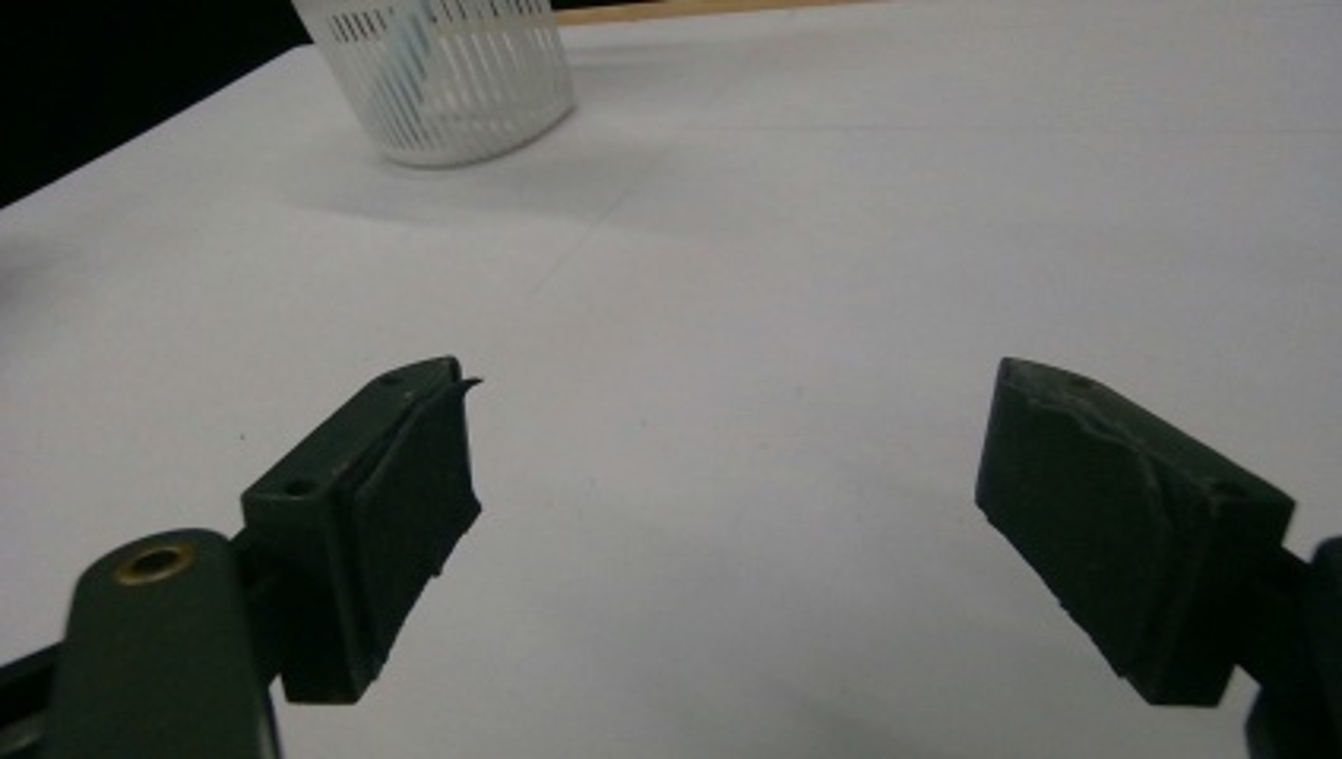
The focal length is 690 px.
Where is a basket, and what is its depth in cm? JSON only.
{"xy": [451, 80], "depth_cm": 32.4}
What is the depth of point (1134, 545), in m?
0.072
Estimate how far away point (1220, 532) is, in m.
0.064
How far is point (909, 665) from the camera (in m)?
0.135
